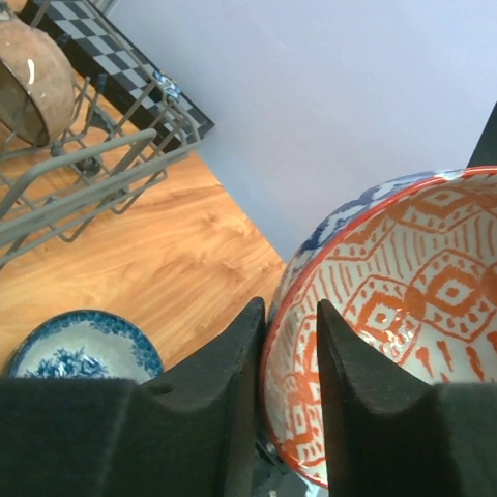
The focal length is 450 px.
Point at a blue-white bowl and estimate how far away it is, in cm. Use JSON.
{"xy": [87, 344], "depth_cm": 36.0}
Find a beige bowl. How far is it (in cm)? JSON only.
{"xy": [7, 56], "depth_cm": 37.9}
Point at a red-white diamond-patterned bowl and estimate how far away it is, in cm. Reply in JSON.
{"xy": [465, 274], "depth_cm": 17.3}
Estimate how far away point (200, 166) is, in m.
0.804
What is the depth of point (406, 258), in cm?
17.1
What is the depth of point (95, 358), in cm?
36.9
